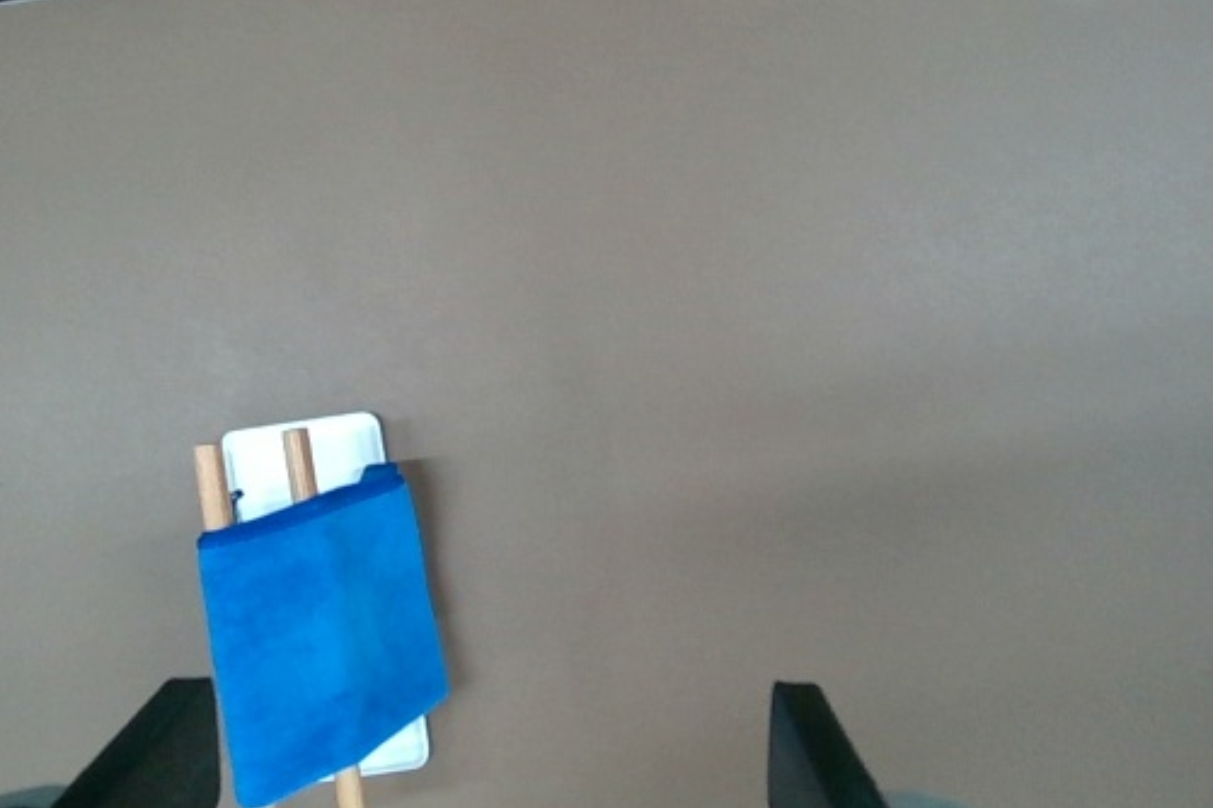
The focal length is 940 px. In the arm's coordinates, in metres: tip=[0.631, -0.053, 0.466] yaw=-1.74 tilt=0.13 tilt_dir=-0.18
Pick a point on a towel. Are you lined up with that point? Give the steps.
Towel: at (328, 654)
Going straight down, the gripper lands at: (538, 505)
Error right in the picture: about -0.118 m
Error up in the picture: about -0.071 m
Picture right, in the arm's axes = (cos(yaw), sin(yaw)) = (cos(-1.74), sin(-1.74)) = (-0.168, -0.986)
Picture up, in the arm's axes = (-sin(yaw), cos(yaw)) = (0.986, -0.168)
Move = error right * picture right + error up * picture up = -0.118 * (-0.168, -0.986) + (-0.071) * (0.986, -0.168) = (-0.050, 0.128) m
Goal = tip + move = (0.631, -0.053) + (-0.050, 0.128) = (0.581, 0.075) m
Length of the move = sqrt((-0.050)^2 + 0.128^2) = 0.137 m
Lined up (within 0.02 m)? 0.137 >= 0.02, so no
